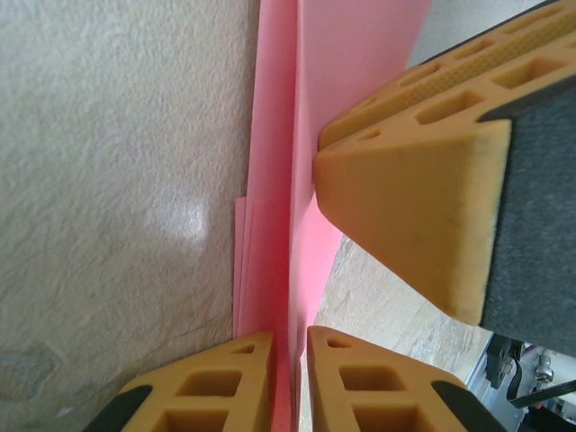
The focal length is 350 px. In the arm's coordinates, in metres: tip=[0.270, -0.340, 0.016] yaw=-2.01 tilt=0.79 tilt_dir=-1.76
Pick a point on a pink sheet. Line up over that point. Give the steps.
Pink sheet: pixel (327, 51)
Going straight down, the gripper lands at: (287, 341)
Gap right in the image ≈ 0.013 m
Gap up in the image ≈ 0.073 m
Image right, in the arm's axes = (cos(yaw), sin(yaw)) = (cos(-2.01), sin(-2.01)) = (-0.425, -0.905)
Image up, in the arm's axes = (-sin(yaw), cos(yaw)) = (0.905, -0.425)
Move = gap right × image right + gap up × image up = 0.013 × (-0.425, -0.905) + 0.073 × (0.905, -0.425) = (0.061, -0.043) m
Goal = tip + move = (0.270, -0.340) + (0.061, -0.043) = (0.331, -0.383) m
Distance to move = √(0.061² + (-0.043)²) = 0.075 m
Already lined up (within 0.02 m)? 0.075 ≥ 0.02, so no
